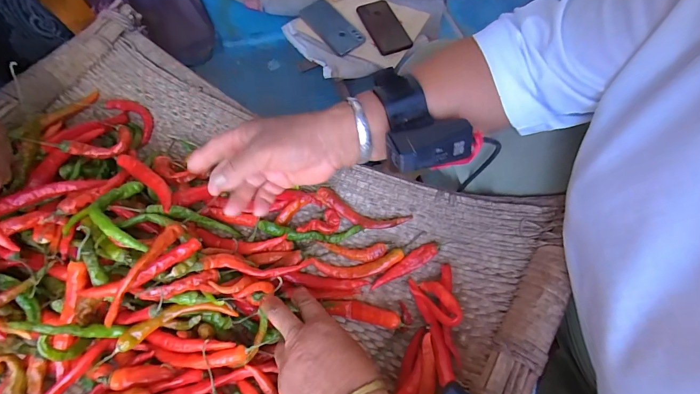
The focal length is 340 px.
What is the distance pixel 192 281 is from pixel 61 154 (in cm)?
20.9

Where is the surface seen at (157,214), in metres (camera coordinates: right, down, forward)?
(-0.193, 0.017, 0.340)

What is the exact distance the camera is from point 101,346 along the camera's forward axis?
1.033ft

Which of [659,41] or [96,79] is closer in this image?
[659,41]

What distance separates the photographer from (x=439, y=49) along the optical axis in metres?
0.314

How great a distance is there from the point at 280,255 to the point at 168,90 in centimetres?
27.7

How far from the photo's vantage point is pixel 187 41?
84.9cm

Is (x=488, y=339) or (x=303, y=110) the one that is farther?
(x=303, y=110)

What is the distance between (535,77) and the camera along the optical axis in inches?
10.83

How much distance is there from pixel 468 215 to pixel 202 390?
31.1 cm

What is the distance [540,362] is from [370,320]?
15.4cm

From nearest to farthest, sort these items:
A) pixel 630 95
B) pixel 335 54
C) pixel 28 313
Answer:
pixel 630 95
pixel 28 313
pixel 335 54

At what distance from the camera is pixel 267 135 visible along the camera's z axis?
0.862 feet

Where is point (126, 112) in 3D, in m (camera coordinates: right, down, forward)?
(-0.288, -0.110, 0.437)

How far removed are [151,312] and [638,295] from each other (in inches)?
14.48

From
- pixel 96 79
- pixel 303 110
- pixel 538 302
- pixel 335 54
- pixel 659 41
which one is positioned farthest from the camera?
pixel 303 110

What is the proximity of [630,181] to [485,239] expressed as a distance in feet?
0.500

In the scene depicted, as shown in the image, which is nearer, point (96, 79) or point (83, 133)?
point (83, 133)

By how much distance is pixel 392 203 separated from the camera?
39.3 cm

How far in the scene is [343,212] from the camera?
1.277ft

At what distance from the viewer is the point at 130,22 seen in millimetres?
471

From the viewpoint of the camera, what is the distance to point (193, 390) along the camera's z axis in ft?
1.009

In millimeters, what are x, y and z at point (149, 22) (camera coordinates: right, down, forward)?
(-466, -404, 779)
